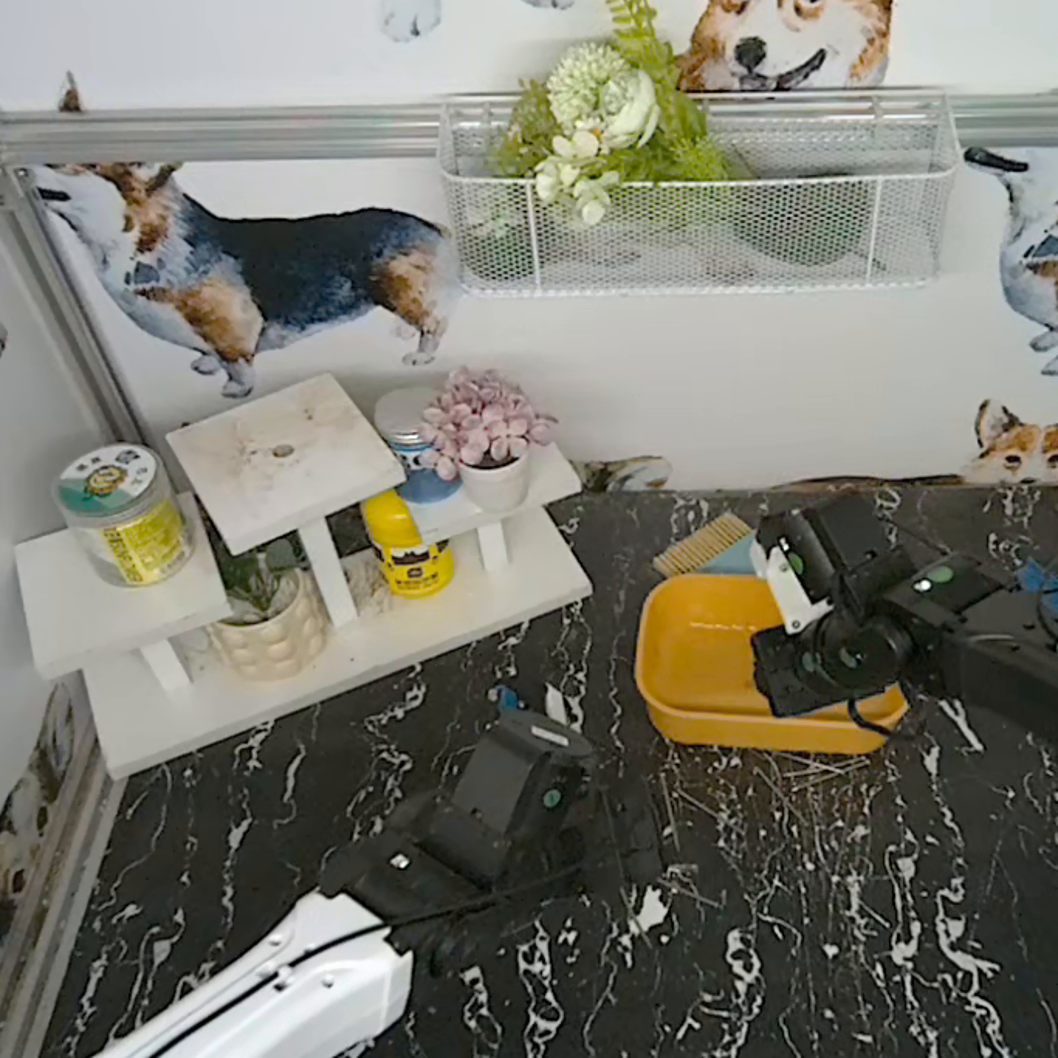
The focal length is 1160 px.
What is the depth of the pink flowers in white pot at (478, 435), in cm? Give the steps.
Edges: (430, 405), (527, 465)
Physical size ≈ 9.4 cm
Size in the image = √((527 - 430)² + (465 - 405)²) = 114 px
Distance from the camera = focal length · physical size / size in the image = 1160 · 9.4 / 114 = 95.6 cm
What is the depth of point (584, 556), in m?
1.176
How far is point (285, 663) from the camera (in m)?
1.058
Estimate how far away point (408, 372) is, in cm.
114.1
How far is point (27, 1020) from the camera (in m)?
0.905
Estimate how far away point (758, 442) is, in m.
1.235
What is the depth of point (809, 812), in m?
0.994
